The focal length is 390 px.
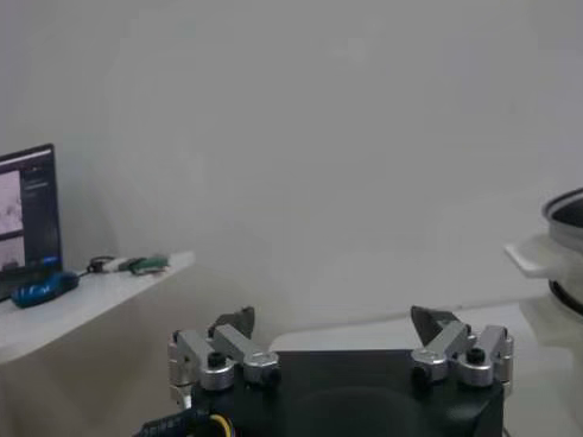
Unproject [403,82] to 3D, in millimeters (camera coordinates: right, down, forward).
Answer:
(191, -232, 659)

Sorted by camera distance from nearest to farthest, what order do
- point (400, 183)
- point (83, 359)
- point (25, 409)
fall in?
point (400, 183) → point (83, 359) → point (25, 409)

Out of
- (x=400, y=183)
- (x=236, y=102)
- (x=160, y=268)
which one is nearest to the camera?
(x=160, y=268)

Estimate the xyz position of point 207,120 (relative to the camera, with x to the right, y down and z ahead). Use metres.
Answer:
(-0.161, -0.188, 0.762)

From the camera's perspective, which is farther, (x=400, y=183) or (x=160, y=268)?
(x=400, y=183)

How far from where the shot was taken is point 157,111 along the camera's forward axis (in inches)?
30.91

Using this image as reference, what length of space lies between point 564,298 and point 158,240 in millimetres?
723

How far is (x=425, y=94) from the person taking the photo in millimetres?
652

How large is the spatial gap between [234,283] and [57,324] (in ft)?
1.355

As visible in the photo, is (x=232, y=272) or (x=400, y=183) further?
(x=232, y=272)

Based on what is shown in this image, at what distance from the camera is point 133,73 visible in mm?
786

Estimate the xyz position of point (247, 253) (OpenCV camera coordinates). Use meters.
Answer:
(-0.087, 0.070, 0.784)

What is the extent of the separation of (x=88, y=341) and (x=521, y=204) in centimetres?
95.7

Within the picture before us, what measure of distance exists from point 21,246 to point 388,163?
68.5 cm

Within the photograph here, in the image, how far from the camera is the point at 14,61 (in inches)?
33.45

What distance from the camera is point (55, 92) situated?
837mm

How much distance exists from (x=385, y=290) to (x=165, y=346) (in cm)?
49.8

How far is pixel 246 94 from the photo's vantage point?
734 mm

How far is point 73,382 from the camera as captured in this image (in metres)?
0.955

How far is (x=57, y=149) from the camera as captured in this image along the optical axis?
85.7 centimetres

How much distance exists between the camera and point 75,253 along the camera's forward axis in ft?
2.903

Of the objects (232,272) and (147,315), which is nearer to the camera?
(232,272)

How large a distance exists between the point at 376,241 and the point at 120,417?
2.425 ft
